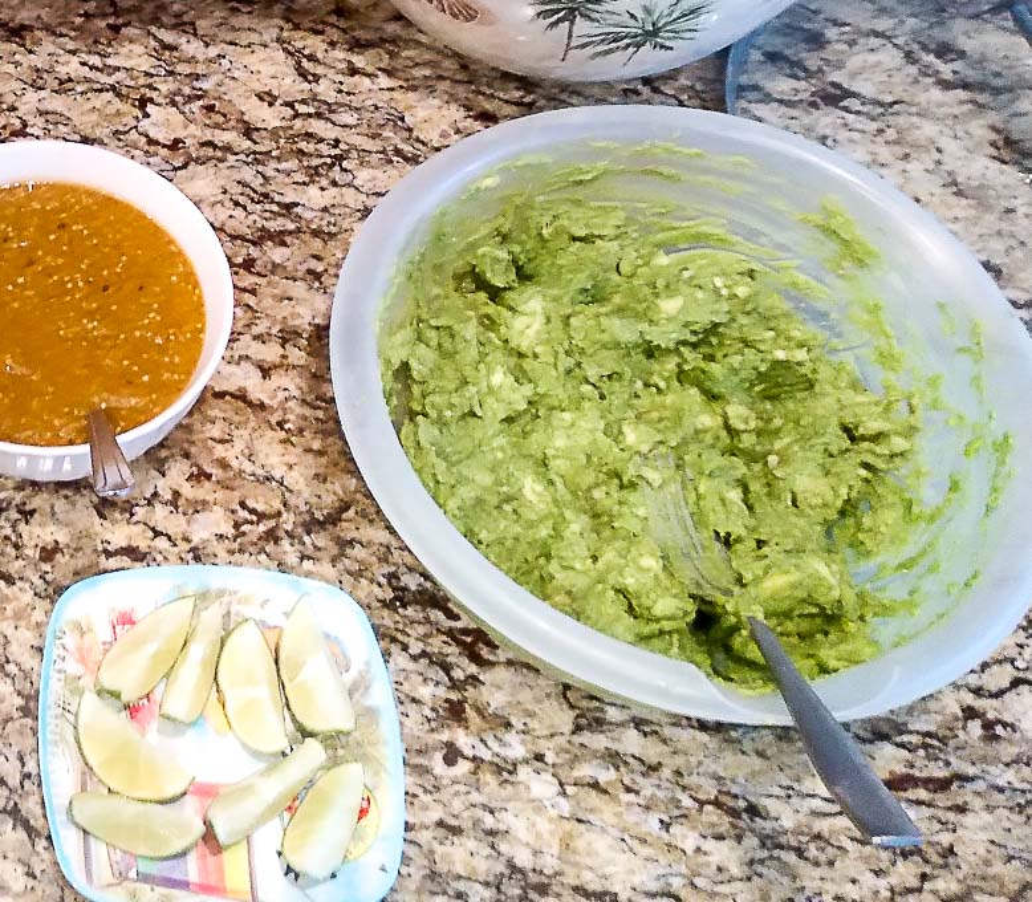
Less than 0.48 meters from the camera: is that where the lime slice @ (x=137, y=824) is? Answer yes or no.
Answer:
no
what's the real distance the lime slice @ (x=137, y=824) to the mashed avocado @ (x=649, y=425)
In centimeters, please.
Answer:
31.8 centimeters
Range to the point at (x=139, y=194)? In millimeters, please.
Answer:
699 millimeters
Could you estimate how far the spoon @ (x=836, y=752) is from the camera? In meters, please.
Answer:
0.590 meters
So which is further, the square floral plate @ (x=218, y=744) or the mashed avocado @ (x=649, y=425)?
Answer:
the mashed avocado
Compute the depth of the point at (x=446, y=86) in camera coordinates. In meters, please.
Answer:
0.817 meters
